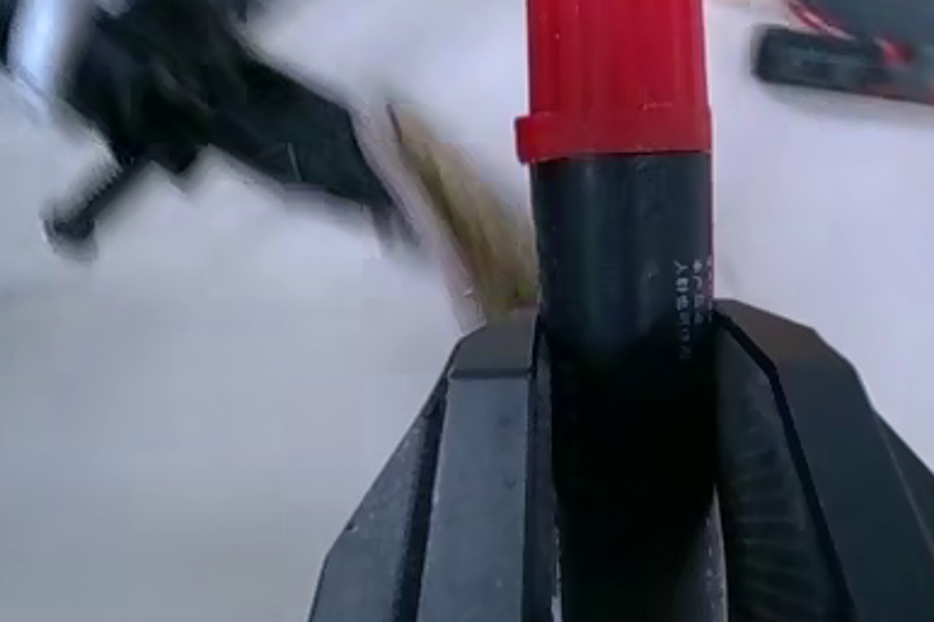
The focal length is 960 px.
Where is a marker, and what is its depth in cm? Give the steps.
Pixel: (613, 131)
Endpoints: (541, 325), (713, 319)
Apparent size = √((713 - 541)² + (325 - 319)²) = 172 px
Actual size ≈ 1.7 cm
Depth = focal length · actual size / apparent size = 960 · 1.7 / 172 = 9.5 cm
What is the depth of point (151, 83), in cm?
26.7
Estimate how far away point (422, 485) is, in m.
0.069
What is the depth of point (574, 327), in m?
0.092
